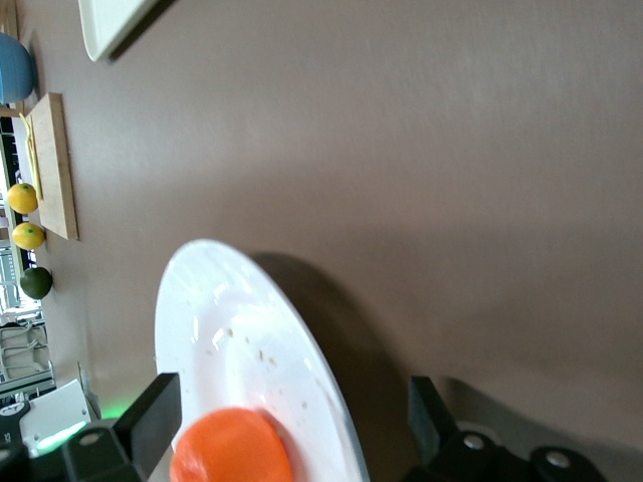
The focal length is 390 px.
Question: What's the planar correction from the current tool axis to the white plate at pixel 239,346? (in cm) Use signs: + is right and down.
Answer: [-4.7, 2.5]

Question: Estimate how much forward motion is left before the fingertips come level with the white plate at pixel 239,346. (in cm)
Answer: 10.5

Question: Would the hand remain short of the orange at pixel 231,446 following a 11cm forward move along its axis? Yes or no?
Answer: no

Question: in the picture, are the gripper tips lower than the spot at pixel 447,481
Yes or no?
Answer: no

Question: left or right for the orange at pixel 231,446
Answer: left

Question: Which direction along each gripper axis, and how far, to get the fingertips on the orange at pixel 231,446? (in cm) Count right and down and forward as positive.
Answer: [-4.1, 6.0, 4.6]

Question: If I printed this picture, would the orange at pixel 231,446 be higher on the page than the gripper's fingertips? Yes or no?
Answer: no

